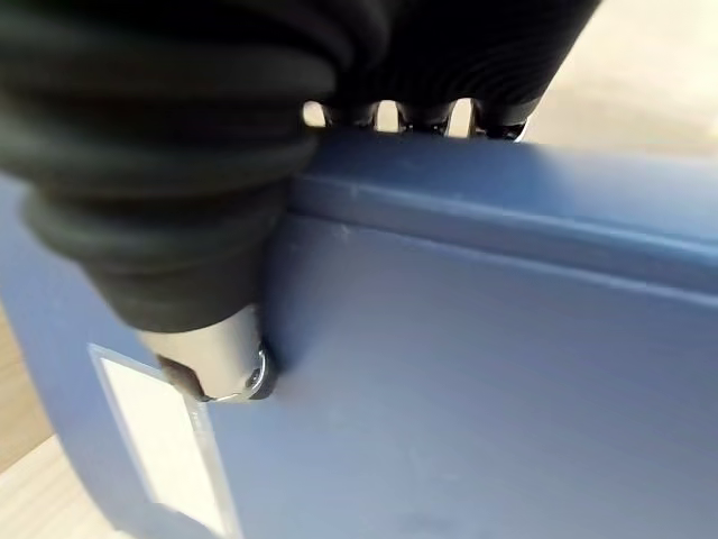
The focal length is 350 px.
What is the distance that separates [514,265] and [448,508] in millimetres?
72

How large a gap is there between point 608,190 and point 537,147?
0.02 metres

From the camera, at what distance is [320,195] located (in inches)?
3.06

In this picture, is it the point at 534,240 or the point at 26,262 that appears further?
the point at 26,262

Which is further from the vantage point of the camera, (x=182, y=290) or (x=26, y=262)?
(x=26, y=262)

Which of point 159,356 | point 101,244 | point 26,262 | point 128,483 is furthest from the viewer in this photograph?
point 128,483

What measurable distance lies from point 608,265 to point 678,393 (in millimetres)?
28

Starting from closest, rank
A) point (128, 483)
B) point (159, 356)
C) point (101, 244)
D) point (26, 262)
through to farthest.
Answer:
point (101, 244)
point (159, 356)
point (26, 262)
point (128, 483)

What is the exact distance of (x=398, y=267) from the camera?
0.08m

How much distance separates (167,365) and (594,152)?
0.363 feet

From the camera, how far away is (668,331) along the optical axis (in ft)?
0.22

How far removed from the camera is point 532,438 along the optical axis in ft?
0.26

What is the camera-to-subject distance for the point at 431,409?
88mm

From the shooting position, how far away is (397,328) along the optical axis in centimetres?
8.3

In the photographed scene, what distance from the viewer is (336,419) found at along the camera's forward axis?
0.10 metres

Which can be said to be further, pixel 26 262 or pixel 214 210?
pixel 26 262

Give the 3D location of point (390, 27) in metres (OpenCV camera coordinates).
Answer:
(0.009, -0.044, 0.061)

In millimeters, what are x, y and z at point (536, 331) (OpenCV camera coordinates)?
(40, 9, 73)

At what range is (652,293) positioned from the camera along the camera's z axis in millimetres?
66

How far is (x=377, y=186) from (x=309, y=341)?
4.5 cm

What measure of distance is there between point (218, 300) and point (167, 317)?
11 mm

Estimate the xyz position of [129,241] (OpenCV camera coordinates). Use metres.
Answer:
(-0.036, -0.007, 0.060)

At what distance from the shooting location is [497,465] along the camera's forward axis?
3.41 inches
